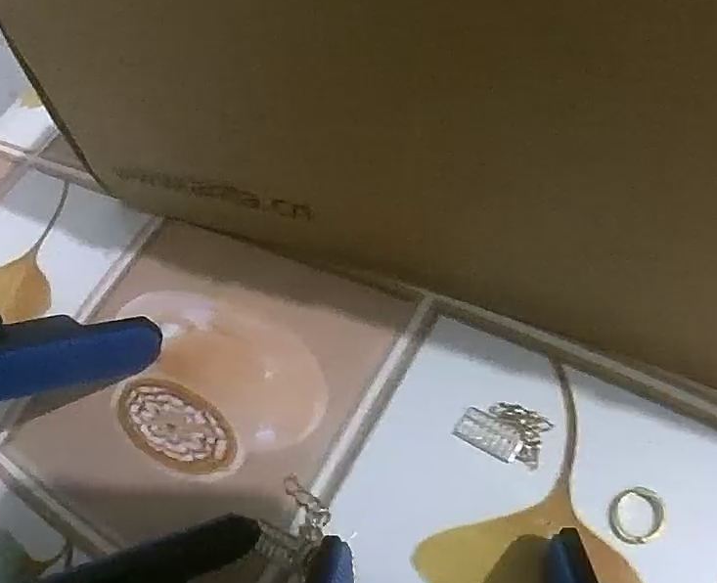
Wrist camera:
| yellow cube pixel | Can't see any yellow cube |
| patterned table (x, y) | column 686, row 453 |
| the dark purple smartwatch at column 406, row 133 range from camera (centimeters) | Dark purple smartwatch not found |
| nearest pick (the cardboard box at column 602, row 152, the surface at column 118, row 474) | cardboard box at column 602, row 152 |
